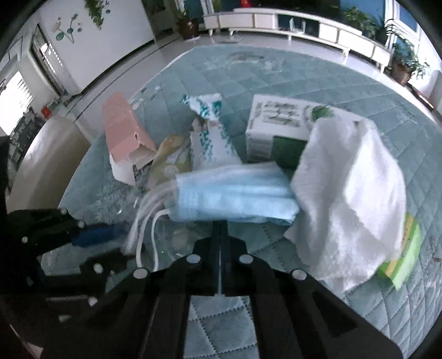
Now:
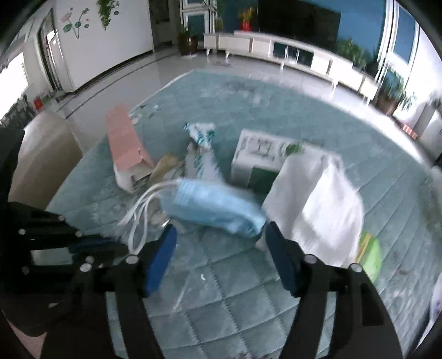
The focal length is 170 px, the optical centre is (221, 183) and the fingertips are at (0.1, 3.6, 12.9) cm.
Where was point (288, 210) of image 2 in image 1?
[323, 190]
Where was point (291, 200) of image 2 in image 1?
[325, 177]
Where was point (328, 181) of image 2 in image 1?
[368, 150]
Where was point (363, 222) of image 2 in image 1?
[405, 202]
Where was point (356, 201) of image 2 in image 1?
[399, 175]
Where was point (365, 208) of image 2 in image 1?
[405, 183]
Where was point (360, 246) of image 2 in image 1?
[403, 231]
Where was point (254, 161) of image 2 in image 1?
[274, 129]
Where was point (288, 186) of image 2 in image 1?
[320, 159]
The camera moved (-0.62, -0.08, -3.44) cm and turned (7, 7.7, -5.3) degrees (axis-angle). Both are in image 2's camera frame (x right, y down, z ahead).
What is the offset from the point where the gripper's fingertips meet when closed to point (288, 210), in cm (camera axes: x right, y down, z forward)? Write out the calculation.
Match in image 1: (323, 190)
Lens distortion: too large to triangulate
Estimated depth ≈ 13.2 cm
Right of the camera ≈ 5.6 cm
Down from the camera ≈ 2.2 cm
From the fingertips = (right, down, depth) − fingertips = (5.6, 2.2, 13.2) − (0.1, 3.6, 12.9) = (5.5, -1.4, 0.3) cm
Would the fingertips close on that exact spot? no
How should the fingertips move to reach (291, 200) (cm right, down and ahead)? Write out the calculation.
Match in image 1: (325, 177)
Lens distortion: too large to triangulate
Estimated depth ≈ 13.3 cm
Right of the camera ≈ 5.8 cm
Down from the camera ≈ 1.4 cm
From the fingertips = (right, down, depth) − fingertips = (5.8, 1.4, 13.3) − (0.1, 3.6, 12.9) = (5.7, -2.2, 0.4) cm
Would the fingertips close on that exact spot? no
